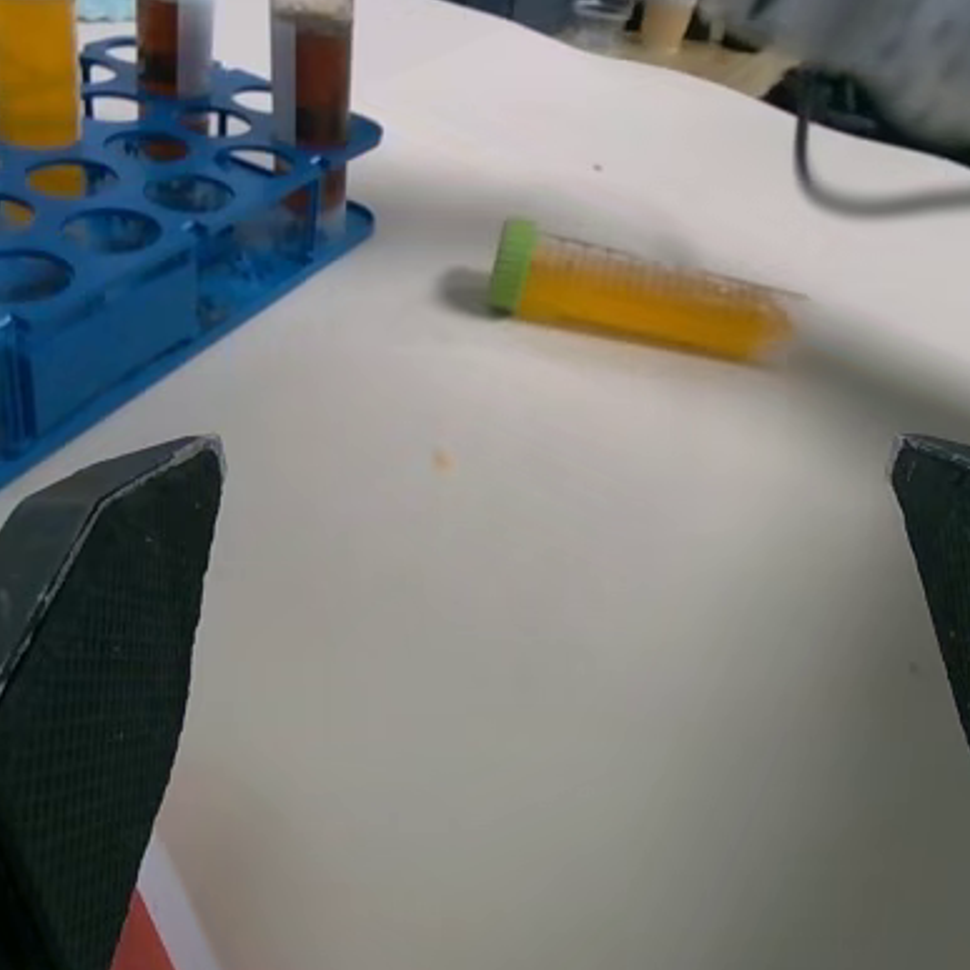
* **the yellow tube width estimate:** 28 mm
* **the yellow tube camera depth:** 359 mm
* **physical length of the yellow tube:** 110 mm
